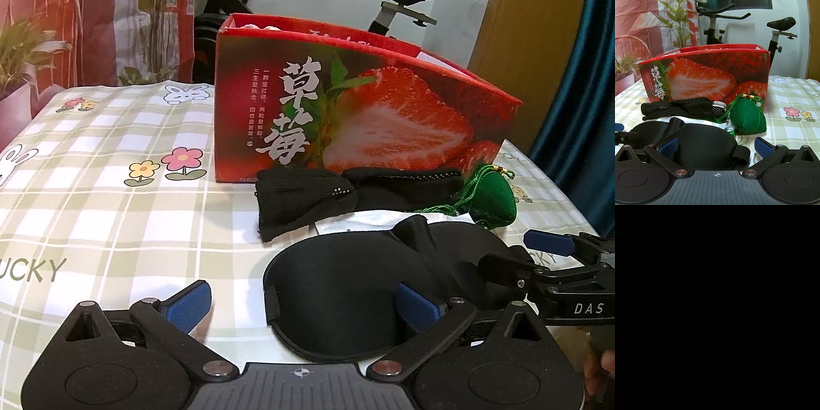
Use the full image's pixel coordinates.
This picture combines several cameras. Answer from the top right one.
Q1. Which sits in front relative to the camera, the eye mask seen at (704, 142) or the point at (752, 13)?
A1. the eye mask seen at (704, 142)

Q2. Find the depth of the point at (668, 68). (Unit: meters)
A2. 0.232 m

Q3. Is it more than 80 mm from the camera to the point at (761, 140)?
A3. yes

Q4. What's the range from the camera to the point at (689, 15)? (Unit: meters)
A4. 0.775 m

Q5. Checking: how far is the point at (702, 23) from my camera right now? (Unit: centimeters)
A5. 111.4 cm

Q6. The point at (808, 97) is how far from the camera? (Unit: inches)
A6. 10.9 in

